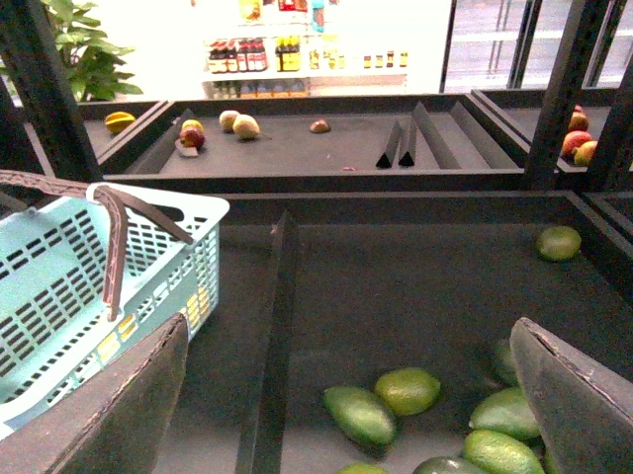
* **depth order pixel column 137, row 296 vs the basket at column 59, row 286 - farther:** the basket at column 59, row 286
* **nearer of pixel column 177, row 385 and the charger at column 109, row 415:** not in the image
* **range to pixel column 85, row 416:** 6 centimetres
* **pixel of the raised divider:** column 274, row 326
